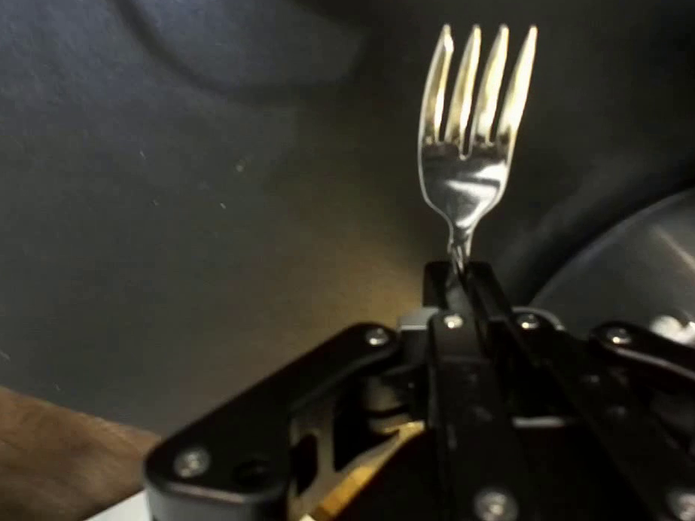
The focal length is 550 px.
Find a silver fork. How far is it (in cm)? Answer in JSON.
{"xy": [465, 160], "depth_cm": 16.0}
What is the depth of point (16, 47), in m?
0.192
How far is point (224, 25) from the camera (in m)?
0.197
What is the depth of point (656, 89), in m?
0.232
